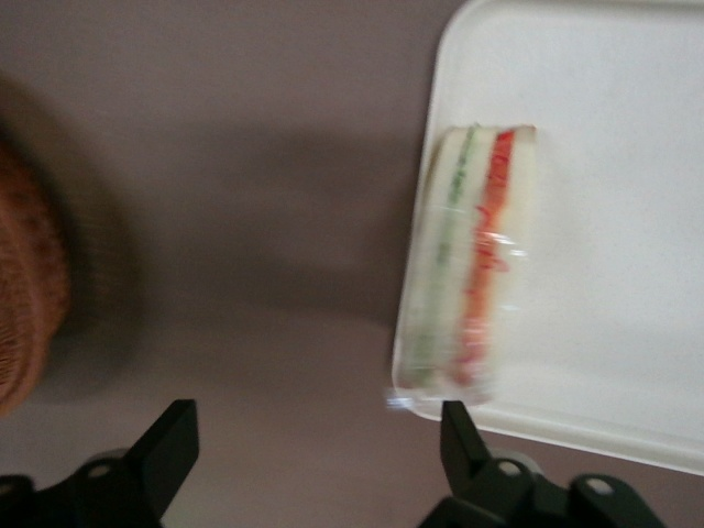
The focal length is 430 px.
Operator: Could you estimate how far the surface at 519,488 is from the camera?
A. 15 cm
B. 35 cm
C. 23 cm
D. 10 cm
Robot: D
Operator: Could you estimate how far the surface at 474,191 is from the camera?
A. 21 cm
B. 5 cm
C. 10 cm
Robot: A
Operator: Could you estimate how far the surface at 127,229 is from the camera?
A. 51 cm
B. 31 cm
Robot: B
